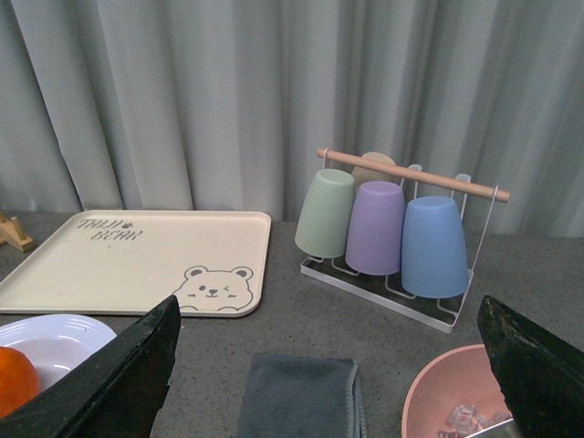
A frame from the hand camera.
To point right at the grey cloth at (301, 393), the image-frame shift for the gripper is down.
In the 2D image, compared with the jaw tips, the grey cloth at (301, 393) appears lower.
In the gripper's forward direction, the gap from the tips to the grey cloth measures 6 in.
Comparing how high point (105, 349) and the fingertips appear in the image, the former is lower.
